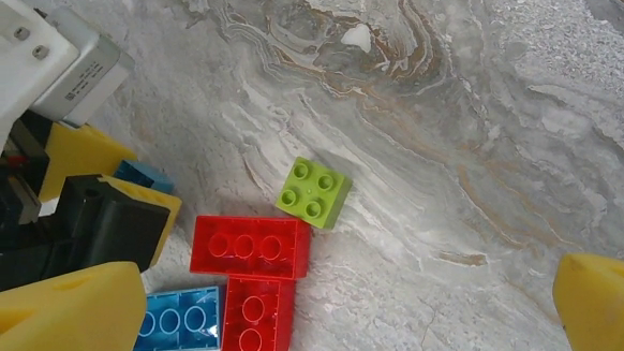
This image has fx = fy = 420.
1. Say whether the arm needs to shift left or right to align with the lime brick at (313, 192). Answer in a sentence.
In the photo, the lime brick at (313, 192) is found to the left of the gripper.
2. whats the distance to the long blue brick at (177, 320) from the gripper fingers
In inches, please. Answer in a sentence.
The long blue brick at (177, 320) lies roughly 7.3in from the fingertips.
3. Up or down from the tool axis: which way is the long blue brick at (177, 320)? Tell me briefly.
Shift down.
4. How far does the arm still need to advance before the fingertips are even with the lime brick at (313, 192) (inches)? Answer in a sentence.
The forward offset of the lime brick at (313, 192) from the gripper's fingertips along the gripper's axis is 4.9in.
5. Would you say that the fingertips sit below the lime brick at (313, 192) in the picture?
Yes.
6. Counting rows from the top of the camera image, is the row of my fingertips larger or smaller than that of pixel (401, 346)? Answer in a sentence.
The row number is smaller for the fingertips.
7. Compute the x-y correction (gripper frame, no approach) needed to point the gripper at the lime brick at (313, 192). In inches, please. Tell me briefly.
Go 0.7in to the left and 2.6in down.
